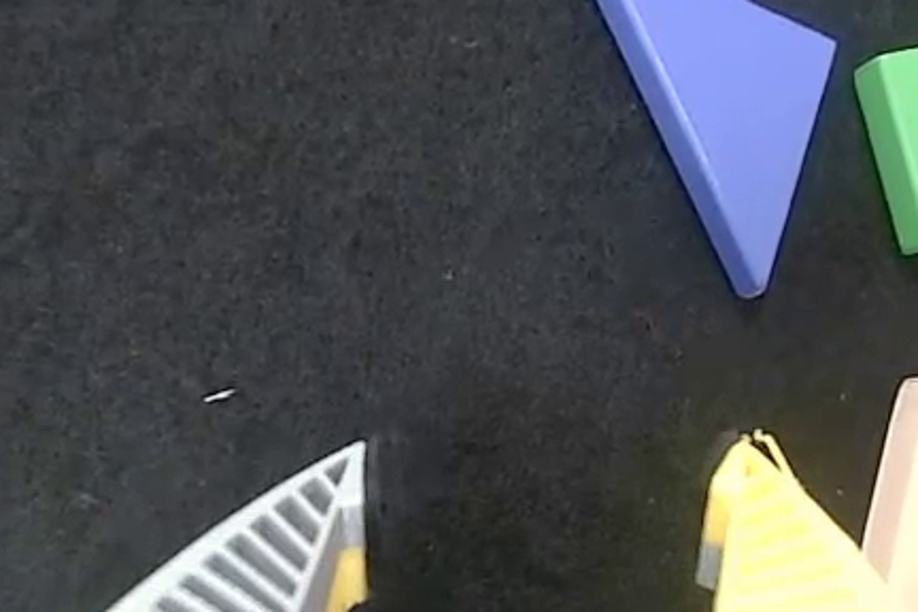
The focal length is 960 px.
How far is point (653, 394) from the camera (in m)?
0.160
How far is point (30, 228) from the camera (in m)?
0.144
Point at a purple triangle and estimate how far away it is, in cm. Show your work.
Position in the image: (723, 107)
Opposite edges: (652, 124), (832, 38)
Apparent size = √((832 - 652)² + (124 - 38)²) = 199 px
True size ≈ 3.6 cm
Distance = focal length · true size / apparent size = 960 · 3.6 / 199 = 17.4 cm
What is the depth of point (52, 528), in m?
0.140
